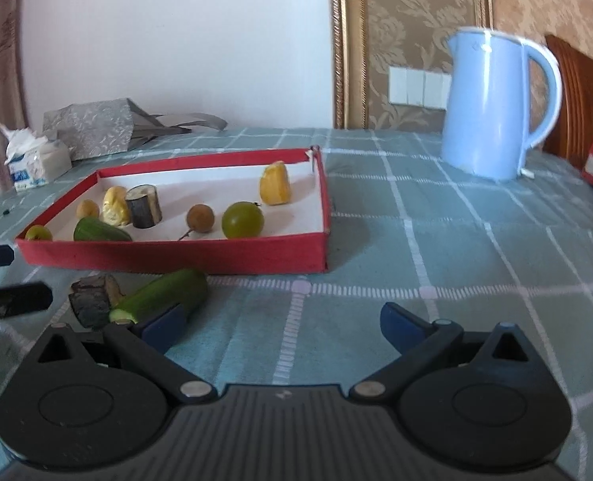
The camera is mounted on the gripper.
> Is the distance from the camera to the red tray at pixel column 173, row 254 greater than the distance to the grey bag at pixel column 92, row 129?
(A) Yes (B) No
(B) No
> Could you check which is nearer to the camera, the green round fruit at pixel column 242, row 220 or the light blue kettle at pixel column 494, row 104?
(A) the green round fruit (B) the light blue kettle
(A) the green round fruit
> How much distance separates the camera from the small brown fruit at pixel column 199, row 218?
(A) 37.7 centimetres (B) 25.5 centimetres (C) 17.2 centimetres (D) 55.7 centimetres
(B) 25.5 centimetres
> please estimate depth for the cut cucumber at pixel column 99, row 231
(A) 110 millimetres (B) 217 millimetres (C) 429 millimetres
(B) 217 millimetres
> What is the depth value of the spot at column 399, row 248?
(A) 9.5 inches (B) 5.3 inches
(A) 9.5 inches
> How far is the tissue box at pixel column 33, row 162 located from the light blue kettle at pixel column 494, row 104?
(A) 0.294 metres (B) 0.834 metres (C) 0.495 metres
(B) 0.834 metres
